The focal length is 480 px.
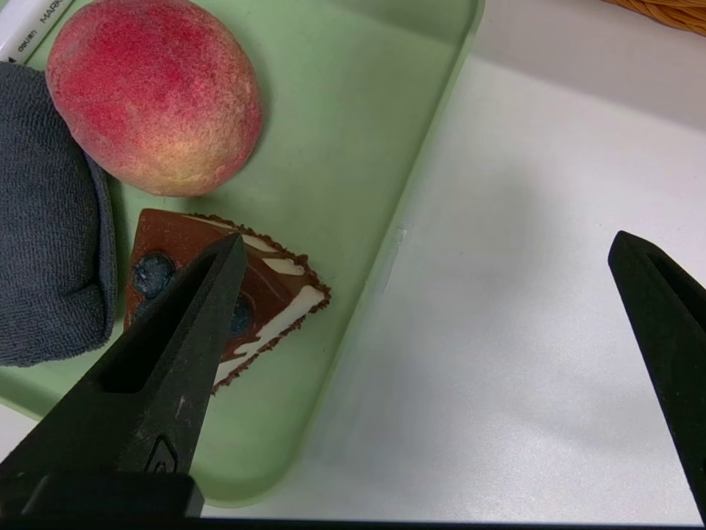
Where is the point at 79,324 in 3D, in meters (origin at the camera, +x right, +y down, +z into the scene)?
(-0.107, 0.024, 0.194)

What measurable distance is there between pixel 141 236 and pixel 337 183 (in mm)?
84

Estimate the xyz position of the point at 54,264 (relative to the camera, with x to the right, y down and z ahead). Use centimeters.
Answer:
(-11.6, 0.0, 19.2)

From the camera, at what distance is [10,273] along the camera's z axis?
18.7cm

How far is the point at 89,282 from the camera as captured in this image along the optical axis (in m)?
0.208

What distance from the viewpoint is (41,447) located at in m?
0.064

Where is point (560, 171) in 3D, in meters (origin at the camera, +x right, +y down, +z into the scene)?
(0.091, -0.041, 0.204)

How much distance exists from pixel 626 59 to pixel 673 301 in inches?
6.52

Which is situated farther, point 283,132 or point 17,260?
point 283,132

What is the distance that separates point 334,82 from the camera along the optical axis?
0.221m

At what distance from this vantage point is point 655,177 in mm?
198

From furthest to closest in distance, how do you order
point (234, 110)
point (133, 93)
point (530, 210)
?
1. point (530, 210)
2. point (234, 110)
3. point (133, 93)

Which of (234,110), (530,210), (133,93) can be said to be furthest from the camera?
(530,210)

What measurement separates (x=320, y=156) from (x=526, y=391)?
13.8cm

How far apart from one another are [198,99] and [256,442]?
145 millimetres

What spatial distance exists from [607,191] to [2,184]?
245 millimetres

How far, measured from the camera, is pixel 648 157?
0.199m

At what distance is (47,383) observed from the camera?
23.3 cm

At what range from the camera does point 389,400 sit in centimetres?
20.9

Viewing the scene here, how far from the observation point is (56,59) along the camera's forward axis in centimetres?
16.2

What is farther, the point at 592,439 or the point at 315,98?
the point at 315,98

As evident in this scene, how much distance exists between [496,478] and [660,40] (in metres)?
0.204

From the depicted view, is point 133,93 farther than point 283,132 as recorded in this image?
No
